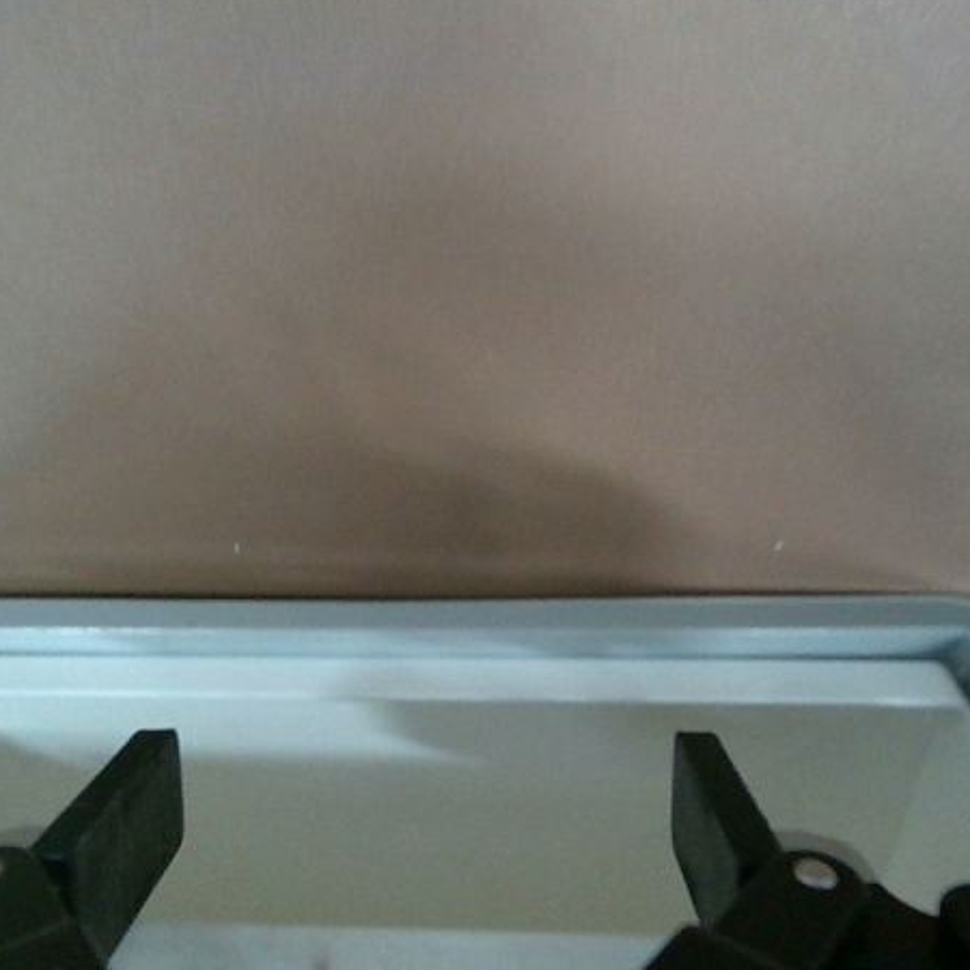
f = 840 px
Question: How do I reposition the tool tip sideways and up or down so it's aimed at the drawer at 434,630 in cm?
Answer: right by 0.0cm; up by 2.3cm

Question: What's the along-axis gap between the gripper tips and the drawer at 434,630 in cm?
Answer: 2.2cm

